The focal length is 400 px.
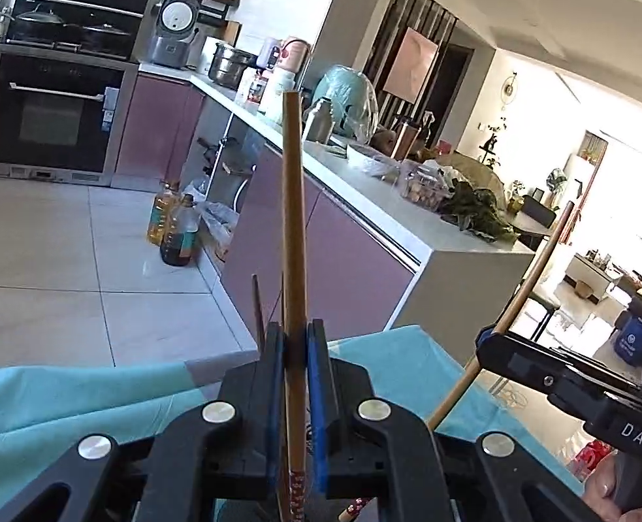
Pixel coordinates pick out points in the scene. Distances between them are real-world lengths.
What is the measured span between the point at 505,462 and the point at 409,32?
405.0 centimetres

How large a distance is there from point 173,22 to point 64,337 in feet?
6.631

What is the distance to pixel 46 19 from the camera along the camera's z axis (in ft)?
5.076

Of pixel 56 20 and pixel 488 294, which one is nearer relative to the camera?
pixel 488 294

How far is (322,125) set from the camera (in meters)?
1.408

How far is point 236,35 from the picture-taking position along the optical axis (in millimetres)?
2349

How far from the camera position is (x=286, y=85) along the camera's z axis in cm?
169.6

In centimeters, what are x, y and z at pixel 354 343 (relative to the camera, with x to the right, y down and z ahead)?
(4.8, 11.8, 56.8)

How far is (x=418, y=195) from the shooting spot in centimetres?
109.2

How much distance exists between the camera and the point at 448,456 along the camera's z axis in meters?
0.077

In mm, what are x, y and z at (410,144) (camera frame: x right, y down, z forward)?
(344, -437, 1453)

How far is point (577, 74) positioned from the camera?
10.954ft

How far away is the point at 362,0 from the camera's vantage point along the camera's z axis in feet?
5.579

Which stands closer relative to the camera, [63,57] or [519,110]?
[63,57]

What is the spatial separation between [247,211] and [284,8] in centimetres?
127.7

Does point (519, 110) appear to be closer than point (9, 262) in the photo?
No

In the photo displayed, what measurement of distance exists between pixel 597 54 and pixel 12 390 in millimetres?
4301

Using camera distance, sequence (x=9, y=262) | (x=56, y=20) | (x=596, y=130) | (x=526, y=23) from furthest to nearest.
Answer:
(x=596, y=130) > (x=526, y=23) > (x=56, y=20) > (x=9, y=262)

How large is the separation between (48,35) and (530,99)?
5276 mm

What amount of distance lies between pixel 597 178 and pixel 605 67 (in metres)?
1.944

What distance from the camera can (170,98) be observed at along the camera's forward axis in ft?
6.851

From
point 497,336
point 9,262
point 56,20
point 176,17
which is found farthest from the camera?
point 176,17

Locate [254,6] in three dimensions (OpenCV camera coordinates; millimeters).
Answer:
(-412, -1643, 2205)
